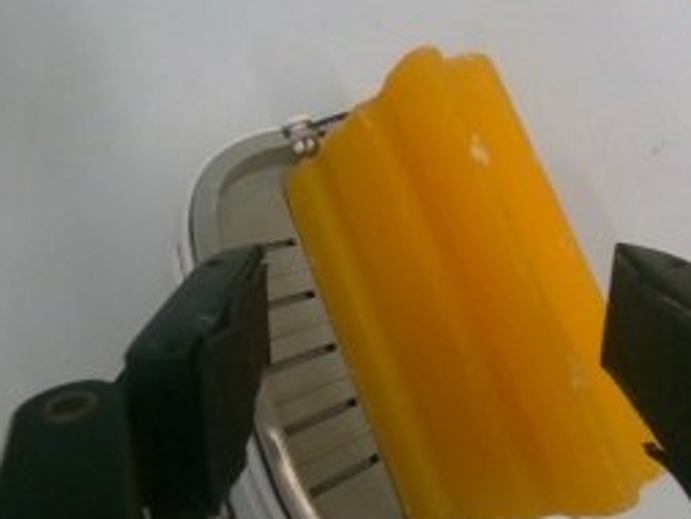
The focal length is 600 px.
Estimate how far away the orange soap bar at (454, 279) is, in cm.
14.2
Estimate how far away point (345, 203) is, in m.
0.159
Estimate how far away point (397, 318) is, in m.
0.152
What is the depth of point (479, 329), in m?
0.139
